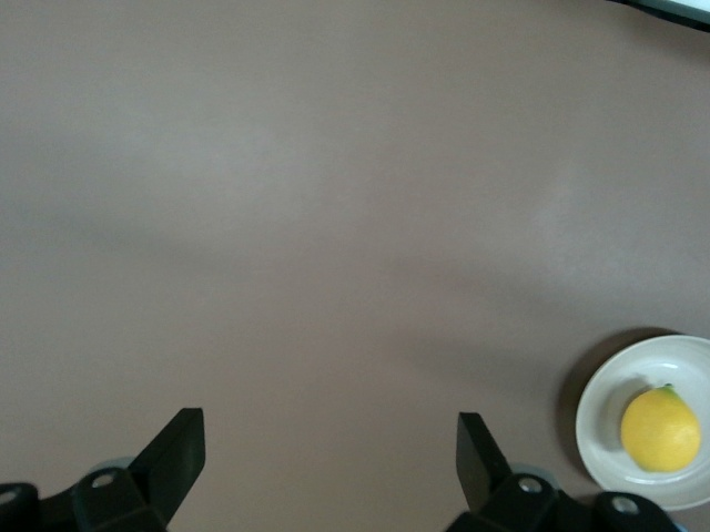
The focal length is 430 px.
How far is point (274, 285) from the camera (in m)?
0.477
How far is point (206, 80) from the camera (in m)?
0.451
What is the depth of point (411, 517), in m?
0.505
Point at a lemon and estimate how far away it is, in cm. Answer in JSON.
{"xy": [659, 426], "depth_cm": 41.8}
